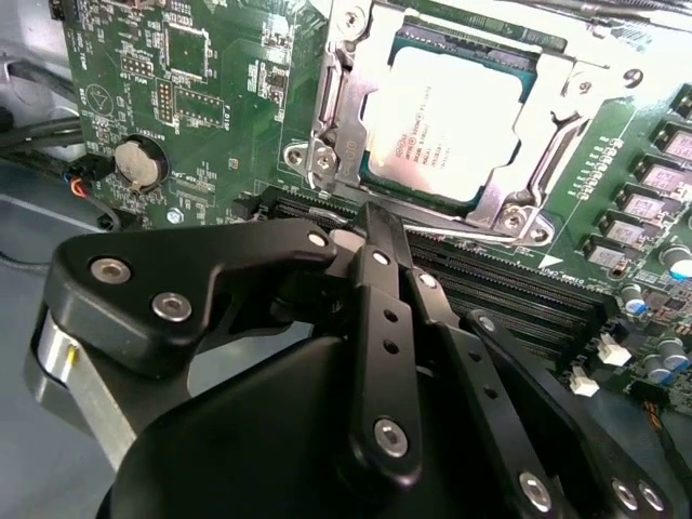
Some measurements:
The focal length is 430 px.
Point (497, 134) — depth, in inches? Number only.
5.3
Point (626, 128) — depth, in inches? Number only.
5.1
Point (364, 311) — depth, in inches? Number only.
3.6
